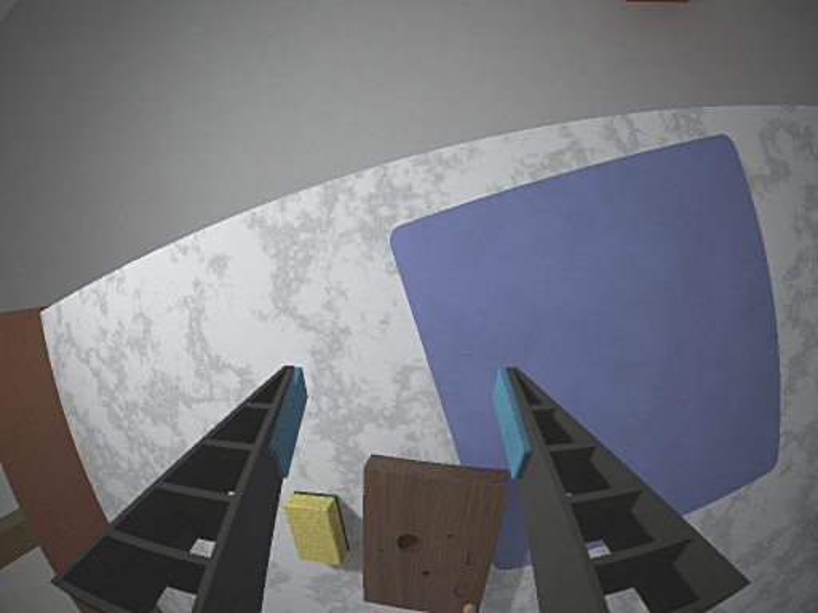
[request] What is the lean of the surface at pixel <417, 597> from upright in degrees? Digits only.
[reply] 90
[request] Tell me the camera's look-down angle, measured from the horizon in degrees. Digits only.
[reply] 78
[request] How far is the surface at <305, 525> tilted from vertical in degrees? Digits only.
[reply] 90
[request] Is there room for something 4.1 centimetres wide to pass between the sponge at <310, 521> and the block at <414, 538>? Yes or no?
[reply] no
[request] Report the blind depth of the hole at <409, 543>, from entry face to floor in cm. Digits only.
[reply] 1.5
